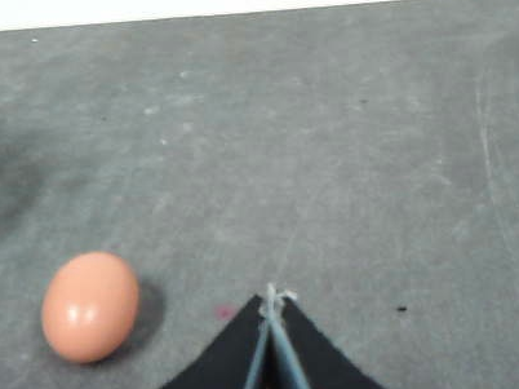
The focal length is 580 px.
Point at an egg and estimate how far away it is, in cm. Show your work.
Location: (92, 296)
Edges: (90, 252), (90, 361)
Size in the image = 361 - 252 = 109 px
True size ≈ 5.4 cm
Depth = focal length * true size / size in the image = 580 * 5.4 / 109 = 28.7 cm
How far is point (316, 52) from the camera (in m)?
0.597
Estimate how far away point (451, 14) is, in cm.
65.7
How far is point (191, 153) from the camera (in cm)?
44.1
